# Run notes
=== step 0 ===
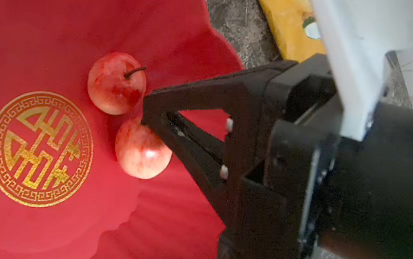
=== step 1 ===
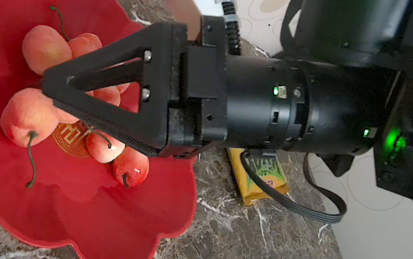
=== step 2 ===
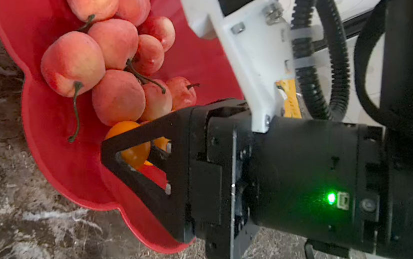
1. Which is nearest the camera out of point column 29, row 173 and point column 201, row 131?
point column 201, row 131
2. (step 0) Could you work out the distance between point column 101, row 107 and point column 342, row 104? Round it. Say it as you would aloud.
thirteen centimetres
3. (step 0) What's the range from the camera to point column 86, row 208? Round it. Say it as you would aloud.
nineteen centimetres
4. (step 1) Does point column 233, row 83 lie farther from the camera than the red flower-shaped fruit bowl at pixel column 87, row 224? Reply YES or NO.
NO
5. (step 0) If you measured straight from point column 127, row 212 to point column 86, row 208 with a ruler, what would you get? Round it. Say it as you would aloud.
three centimetres
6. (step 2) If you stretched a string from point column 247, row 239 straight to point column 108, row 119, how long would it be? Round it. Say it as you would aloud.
twelve centimetres
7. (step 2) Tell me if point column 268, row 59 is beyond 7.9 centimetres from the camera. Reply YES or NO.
YES
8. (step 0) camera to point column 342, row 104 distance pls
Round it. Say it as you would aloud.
twelve centimetres
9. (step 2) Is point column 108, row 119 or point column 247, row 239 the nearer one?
point column 247, row 239
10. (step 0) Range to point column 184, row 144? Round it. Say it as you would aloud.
eighteen centimetres
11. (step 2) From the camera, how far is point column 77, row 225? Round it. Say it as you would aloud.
twenty-two centimetres
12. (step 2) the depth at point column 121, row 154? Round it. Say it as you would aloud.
twenty-two centimetres
